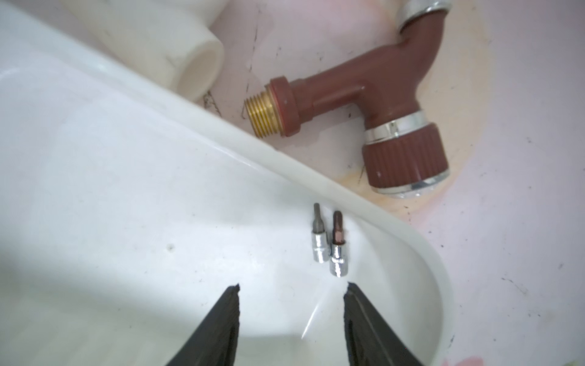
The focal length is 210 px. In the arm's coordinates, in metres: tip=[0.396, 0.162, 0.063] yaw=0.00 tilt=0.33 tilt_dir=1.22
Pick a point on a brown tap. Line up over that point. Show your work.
Brown tap: pixel (376, 80)
Spot straight below the gripper: (284, 252)
Error right in the picture ≈ 0.041 m
Error up in the picture ≈ 0.093 m
Picture right, in the arm's axes = (cos(yaw), sin(yaw)) = (cos(0.00), sin(0.00)) = (1.000, 0.000)
Picture up, in the arm's axes = (-sin(yaw), cos(yaw)) = (0.000, 1.000)
Move = error right × picture right + error up × picture up = 0.041 × (1.000, 0.000) + 0.093 × (0.000, 1.000) = (0.041, 0.093) m
New position = tip + move = (0.396, 0.162) + (0.041, 0.093) = (0.437, 0.255) m
Length of the move = √(0.041² + 0.093²) = 0.102 m
Lined up already (within 0.02 m)? 0.102 ≥ 0.02, so no
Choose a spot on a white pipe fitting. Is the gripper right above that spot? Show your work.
White pipe fitting: pixel (157, 33)
Spot straight below the gripper: (284, 252)
Error right in the picture ≈ -0.050 m
Error up in the picture ≈ 0.101 m
Picture right, in the arm's axes = (cos(yaw), sin(yaw)) = (cos(0.00), sin(0.00)) = (1.000, 0.000)
Picture up, in the arm's axes = (-sin(yaw), cos(yaw)) = (0.000, 1.000)
Move = error right × picture right + error up × picture up = -0.050 × (1.000, 0.000) + 0.101 × (0.000, 1.000) = (-0.050, 0.101) m
New position = tip + move = (0.396, 0.162) + (-0.050, 0.101) = (0.346, 0.263) m
Length of the move = √((-0.050)² + 0.101²) = 0.113 m
Lined up (within 0.02 m)? 0.113 ≥ 0.02, so no
